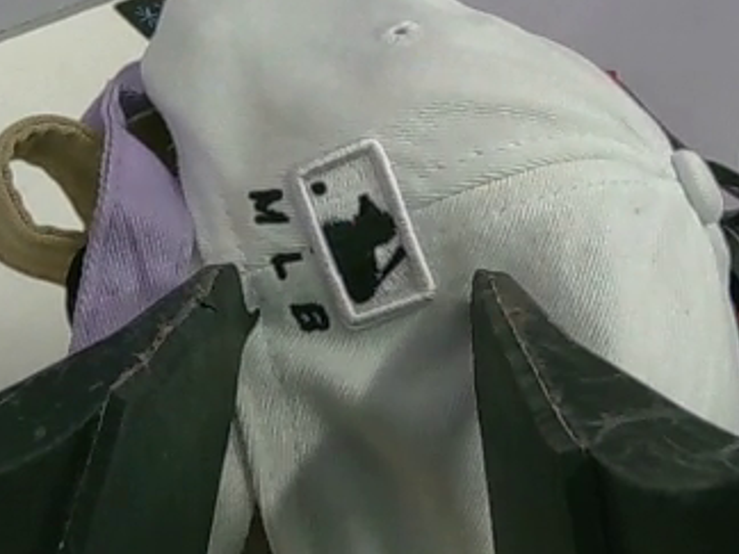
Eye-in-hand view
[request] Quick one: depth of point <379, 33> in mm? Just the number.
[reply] 163
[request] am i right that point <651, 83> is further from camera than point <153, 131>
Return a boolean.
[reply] true
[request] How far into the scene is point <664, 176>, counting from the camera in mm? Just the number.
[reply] 172
